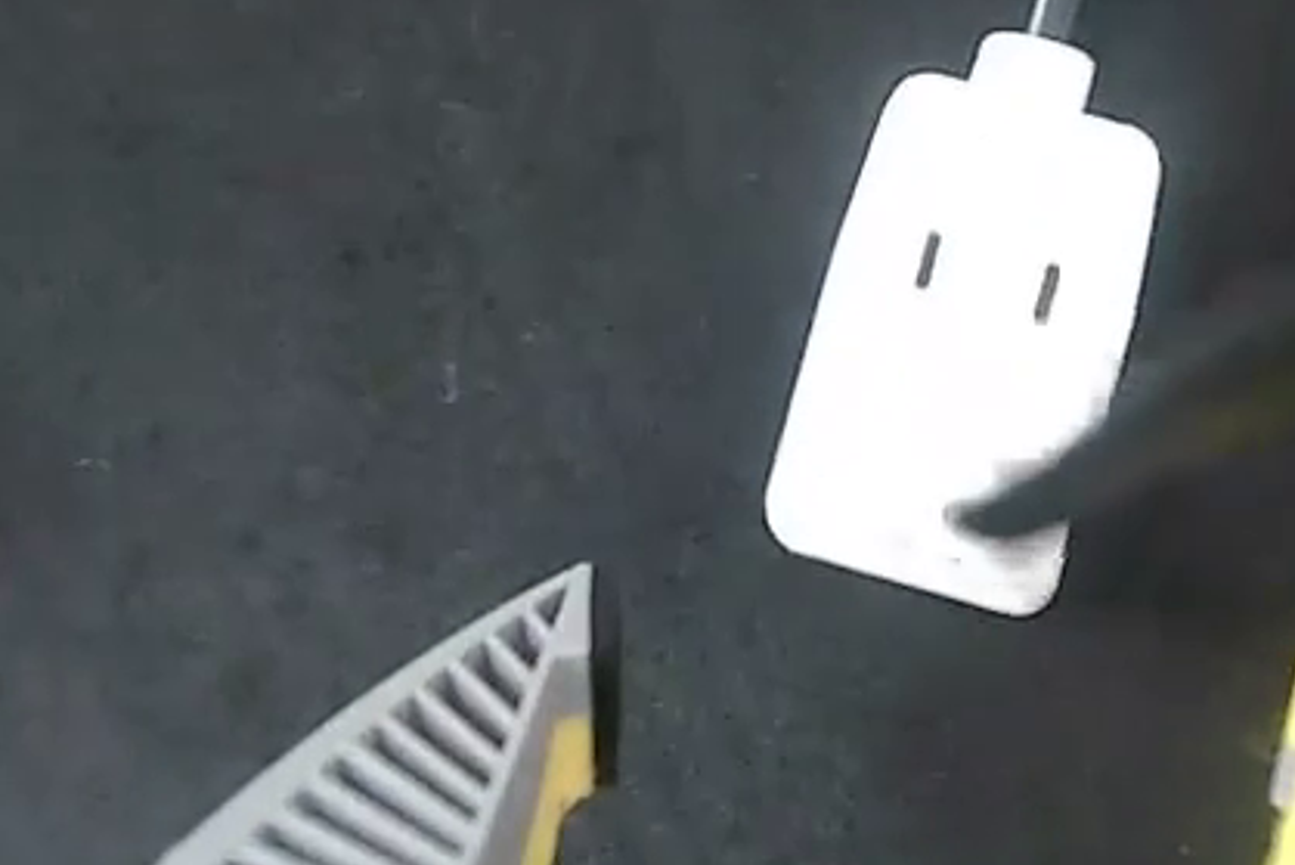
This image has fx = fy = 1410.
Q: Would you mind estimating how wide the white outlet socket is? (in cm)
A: 3.0
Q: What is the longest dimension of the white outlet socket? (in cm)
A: 5.5
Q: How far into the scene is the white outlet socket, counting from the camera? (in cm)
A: 13.4
